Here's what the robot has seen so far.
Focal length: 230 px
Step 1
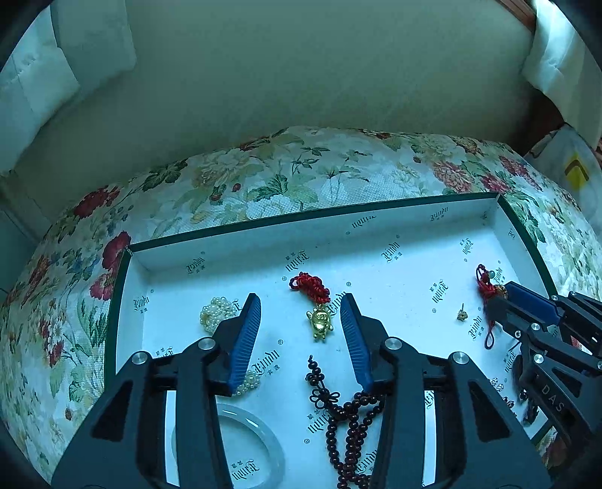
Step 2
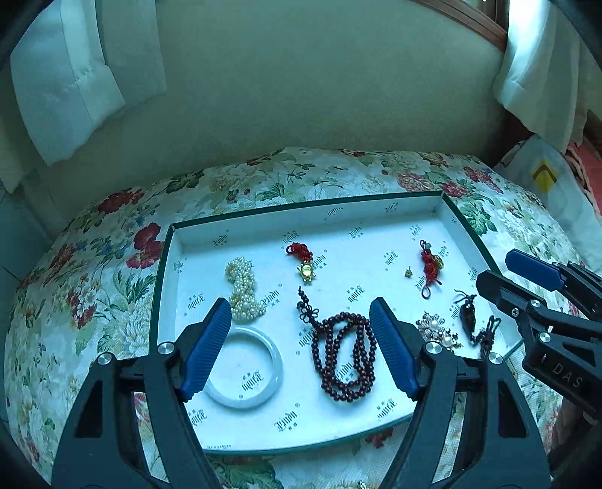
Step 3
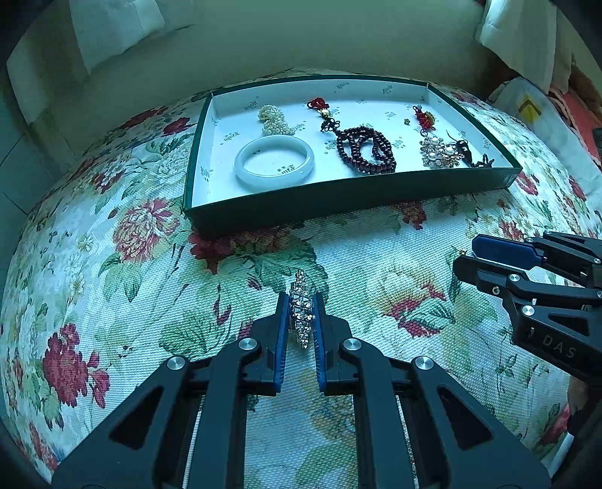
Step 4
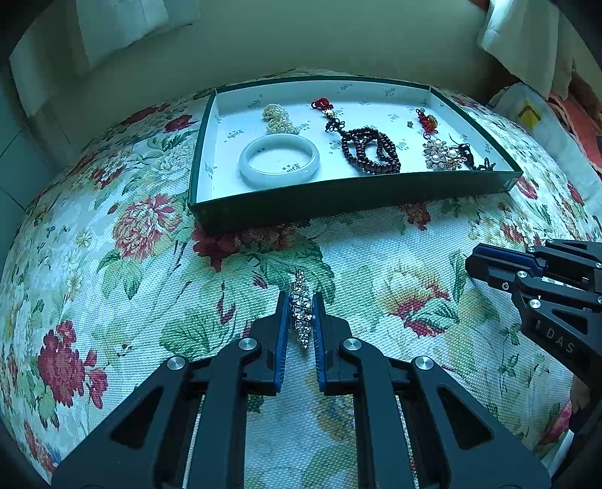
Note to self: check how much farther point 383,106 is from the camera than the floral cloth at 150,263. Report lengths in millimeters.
The extra depth of point 383,106 over the floral cloth at 150,263 is 129 mm.
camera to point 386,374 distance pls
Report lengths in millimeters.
Point 386,374 appears at a camera distance of 62 mm.
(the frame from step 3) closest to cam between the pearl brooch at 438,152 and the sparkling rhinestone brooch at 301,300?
Looking at the pearl brooch at 438,152 and the sparkling rhinestone brooch at 301,300, what sits nearer the lens is the sparkling rhinestone brooch.
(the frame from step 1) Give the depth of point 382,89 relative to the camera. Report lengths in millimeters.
From where the picture was taken, point 382,89 is about 306 mm away.
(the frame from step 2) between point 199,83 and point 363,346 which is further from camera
Comparing how far point 199,83 and point 363,346 are from the camera, the farther is point 199,83.
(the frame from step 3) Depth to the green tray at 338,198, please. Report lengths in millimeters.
As far as I can tell, the green tray at 338,198 is 149 mm from the camera.
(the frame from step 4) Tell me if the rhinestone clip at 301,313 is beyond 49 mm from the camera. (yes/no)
yes
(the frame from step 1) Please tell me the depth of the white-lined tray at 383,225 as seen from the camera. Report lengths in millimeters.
Relative to the camera, the white-lined tray at 383,225 sits at a depth of 164 mm.
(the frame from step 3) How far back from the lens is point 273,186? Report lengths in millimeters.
Seen from the camera, point 273,186 lies at a depth of 174 mm.
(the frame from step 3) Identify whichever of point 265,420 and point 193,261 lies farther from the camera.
Of point 265,420 and point 193,261, the one farther from the camera is point 193,261.
